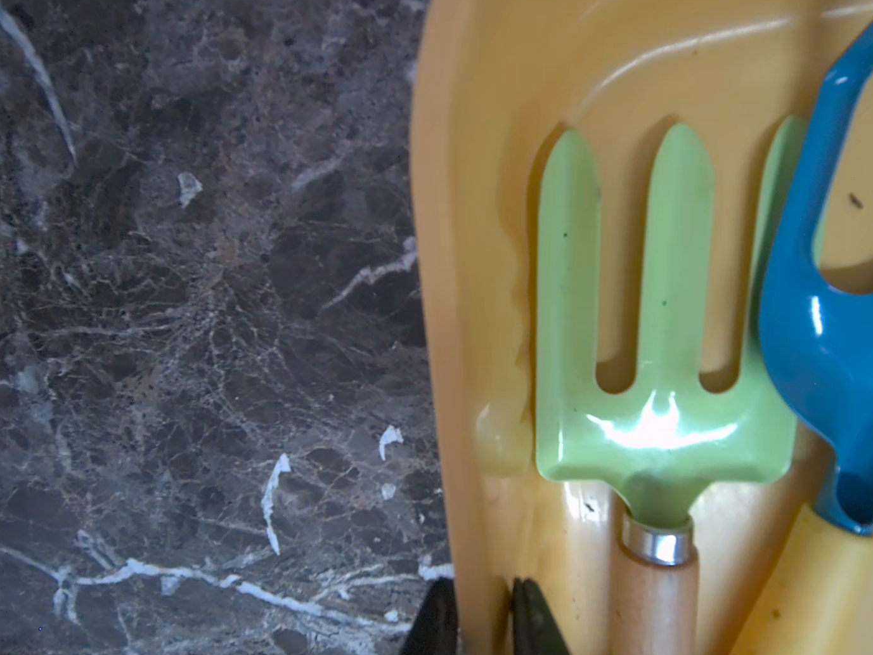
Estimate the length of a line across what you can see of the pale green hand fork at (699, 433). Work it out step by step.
Real size ~ 7.1 cm
Endpoints: (536, 433), (795, 433)
Apparent size = 795 - 536 = 259 px
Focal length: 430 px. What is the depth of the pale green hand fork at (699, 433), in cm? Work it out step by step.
Depth = focal length * real size / apparent size = 430 * 7.1 / 259 = 11.8 cm
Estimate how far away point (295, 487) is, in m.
0.16
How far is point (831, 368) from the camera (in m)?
0.11
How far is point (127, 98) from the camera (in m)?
0.14
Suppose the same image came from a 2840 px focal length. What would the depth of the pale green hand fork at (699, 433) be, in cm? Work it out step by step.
Depth = focal length * real size / apparent size = 2840 * 7.1 / 259 = 77.9 cm
